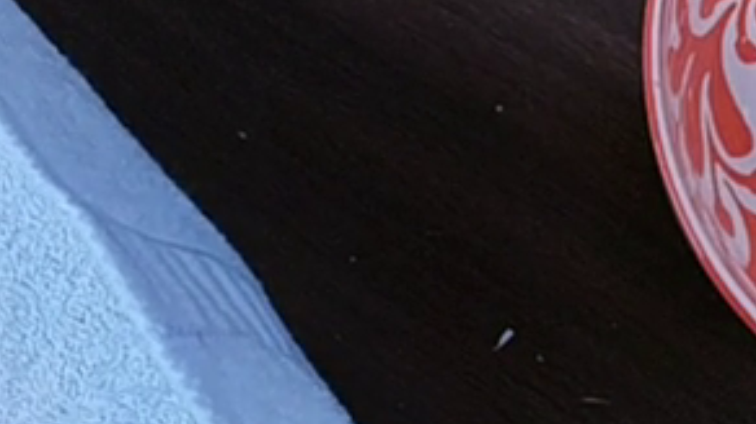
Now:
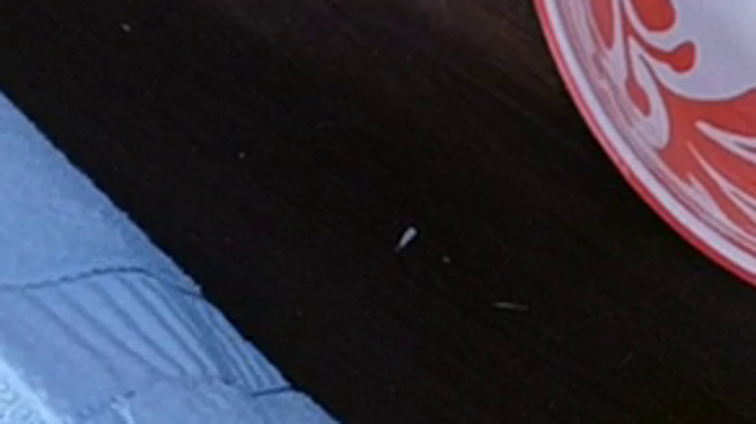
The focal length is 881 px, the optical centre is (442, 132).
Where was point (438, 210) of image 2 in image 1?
[534, 314]
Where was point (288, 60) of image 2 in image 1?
[398, 173]
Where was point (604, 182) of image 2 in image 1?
[683, 289]
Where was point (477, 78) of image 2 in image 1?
[571, 194]
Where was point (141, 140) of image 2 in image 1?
[256, 242]
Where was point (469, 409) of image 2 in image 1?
out of view
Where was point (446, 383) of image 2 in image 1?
out of view
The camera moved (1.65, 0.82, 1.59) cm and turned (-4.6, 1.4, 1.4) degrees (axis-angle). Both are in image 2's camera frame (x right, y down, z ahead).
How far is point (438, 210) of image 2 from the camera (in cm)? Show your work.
Same point in image 1: (534, 314)
Lens distortion: small
Without the rotation = (534, 314) rotated by (4.6, -1.4, -1.4) degrees = (515, 239)
Shift in x = 515 − 438 = 77 px
Pixels from centre = 515 − 442 = 73 px
Depth = (focal length × move right − pixels from centre × move ahead) ÷ shift = (881 × 1.65 − 73 × 1.59) ÷ 77 = (1453.65 − 116.07) ÷ 77 = 1337.58 ÷ 77 = 17.4 cm
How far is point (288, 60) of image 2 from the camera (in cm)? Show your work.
Same point in image 1: (398, 173)
Lens distortion: small
Without the rotation = (398, 173) rotated by (4.6, -1.4, -1.4) degrees = (377, 104)
Shift in x = 377 − 288 = 89 px
Pixels from centre = 377 − 442 = -65 px
Depth = (focal length × move right − pixels from centre × move ahead) ÷ shift = (881 × 1.65 − (-65) × 1.59) ÷ 89 = (1453.65 − (-103.35)) ÷ 89 = 1557 ÷ 89 = 17.5 cm
